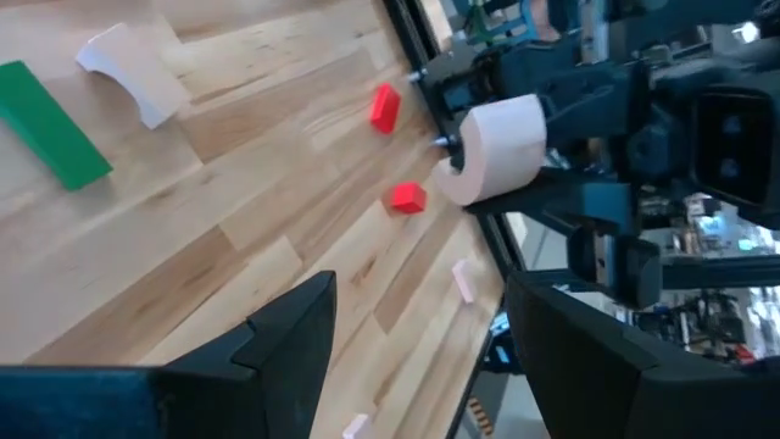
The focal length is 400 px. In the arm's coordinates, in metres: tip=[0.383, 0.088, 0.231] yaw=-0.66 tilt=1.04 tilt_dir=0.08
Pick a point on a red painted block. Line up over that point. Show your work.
Red painted block: at (388, 98)
Spot straight below the gripper: (119, 316)
Gap right in the picture: about 0.254 m
Gap up in the picture: about 0.284 m
Picture right, in the arm's axes = (cos(yaw), sin(yaw)) = (cos(-0.66), sin(-0.66)) = (0.790, -0.613)
Picture up, in the arm's axes = (-sin(yaw), cos(yaw)) = (0.613, 0.790)
Move = gap right * picture right + gap up * picture up = 0.254 * (0.790, -0.613) + 0.284 * (0.613, 0.790) = (0.375, 0.069) m
Goal = tip + move = (0.383, 0.088) + (0.375, 0.069) = (0.758, 0.157) m
Length of the move = sqrt(0.375^2 + 0.069^2) = 0.381 m
Lined up already (within 0.02 m)? 0.381 >= 0.02, so no
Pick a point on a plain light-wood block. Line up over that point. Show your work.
Plain light-wood block: at (112, 55)
Spot straight below the gripper: (119, 316)
Gap right in the picture: about -0.040 m
Gap up in the picture: about 0.163 m
Picture right, in the arm's axes = (cos(yaw), sin(yaw)) = (cos(-0.66), sin(-0.66)) = (0.790, -0.613)
Picture up, in the arm's axes = (-sin(yaw), cos(yaw)) = (0.613, 0.790)
Move = gap right * picture right + gap up * picture up = -0.040 * (0.790, -0.613) + 0.163 * (0.613, 0.790) = (0.068, 0.153) m
Goal = tip + move = (0.383, 0.088) + (0.068, 0.153) = (0.451, 0.241) m
Length of the move = sqrt(0.068^2 + 0.153^2) = 0.167 m
Lined up already (within 0.02 m)? 0.167 >= 0.02, so no
